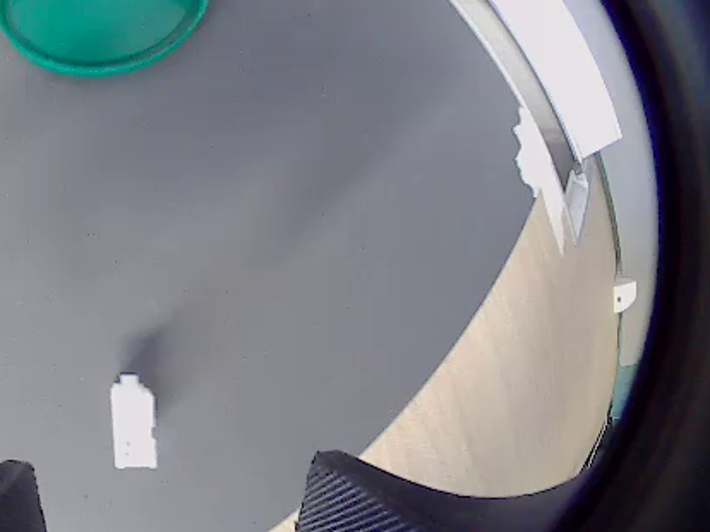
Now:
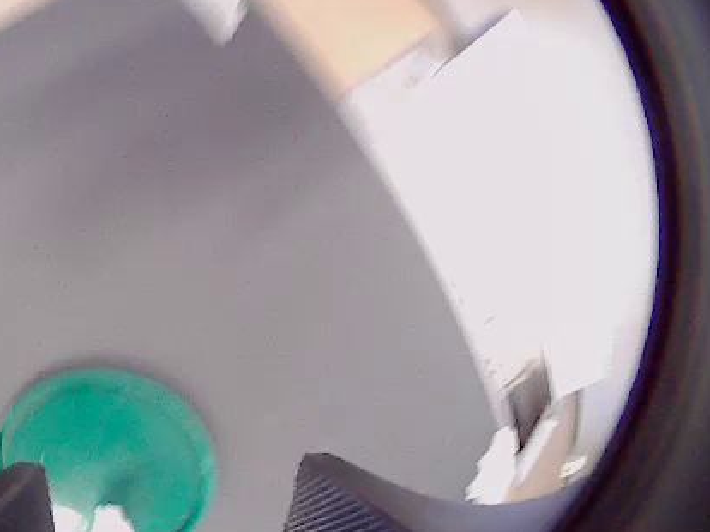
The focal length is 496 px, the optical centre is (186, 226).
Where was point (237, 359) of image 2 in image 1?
out of view
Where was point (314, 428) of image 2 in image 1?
out of view
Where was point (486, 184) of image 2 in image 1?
out of view
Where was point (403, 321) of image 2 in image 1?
out of view
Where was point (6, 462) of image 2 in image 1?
out of view
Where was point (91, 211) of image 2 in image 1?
out of view
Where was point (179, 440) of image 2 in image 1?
out of view
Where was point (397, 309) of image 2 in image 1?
out of view
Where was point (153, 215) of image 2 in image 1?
out of view
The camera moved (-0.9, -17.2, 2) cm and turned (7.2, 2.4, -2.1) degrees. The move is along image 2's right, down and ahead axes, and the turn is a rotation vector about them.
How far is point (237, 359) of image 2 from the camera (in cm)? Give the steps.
Match in image 1: out of view, so can't triangulate
Depth by eye: about 18.3 cm
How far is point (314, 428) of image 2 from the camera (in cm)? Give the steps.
Match in image 1: out of view, so can't triangulate
Depth by eye: about 18.4 cm
